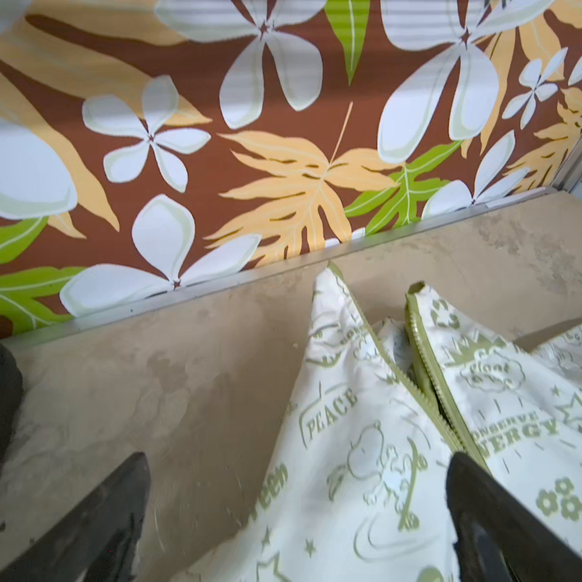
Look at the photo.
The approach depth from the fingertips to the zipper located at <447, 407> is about 11.6cm.
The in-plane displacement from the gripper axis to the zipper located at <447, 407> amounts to 11.1cm to the right and 9.5cm down.
